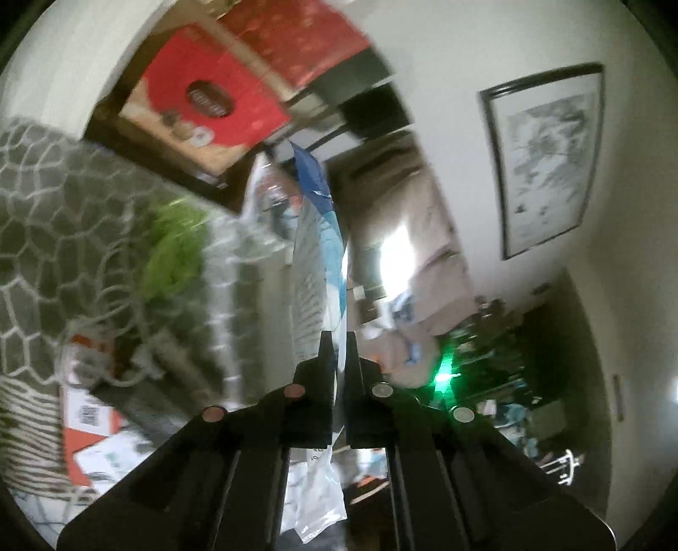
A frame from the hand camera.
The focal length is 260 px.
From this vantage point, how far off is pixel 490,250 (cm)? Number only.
191.2
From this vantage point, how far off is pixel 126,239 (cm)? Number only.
19.1
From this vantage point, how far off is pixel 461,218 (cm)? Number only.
156.7
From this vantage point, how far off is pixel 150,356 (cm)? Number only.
17.0
